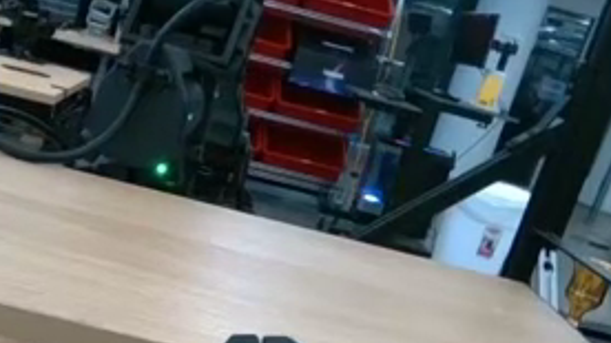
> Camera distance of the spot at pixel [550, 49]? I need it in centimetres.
It's about 409.5 centimetres away.
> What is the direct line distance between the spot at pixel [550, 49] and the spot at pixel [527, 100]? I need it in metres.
Close to 0.283 metres.
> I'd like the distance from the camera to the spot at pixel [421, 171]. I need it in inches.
Close to 148.0 inches.
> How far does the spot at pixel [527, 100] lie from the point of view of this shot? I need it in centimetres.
Approximately 409.4 centimetres.
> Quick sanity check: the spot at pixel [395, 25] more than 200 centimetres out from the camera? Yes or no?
Yes
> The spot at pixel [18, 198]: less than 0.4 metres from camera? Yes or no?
Yes
